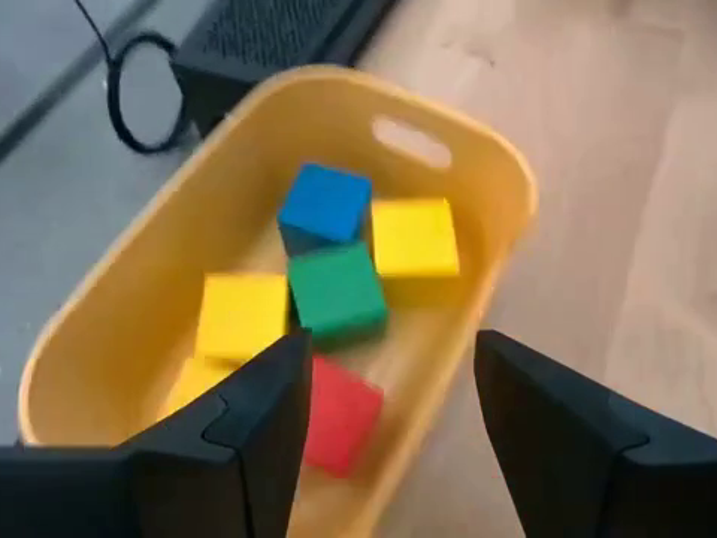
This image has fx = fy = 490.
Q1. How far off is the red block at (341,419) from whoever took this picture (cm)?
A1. 14.4 cm

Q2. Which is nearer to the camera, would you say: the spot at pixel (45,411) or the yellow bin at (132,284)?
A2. the spot at pixel (45,411)

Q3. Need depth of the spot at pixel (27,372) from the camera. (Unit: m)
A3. 0.121 m

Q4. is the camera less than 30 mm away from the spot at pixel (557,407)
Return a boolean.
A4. false

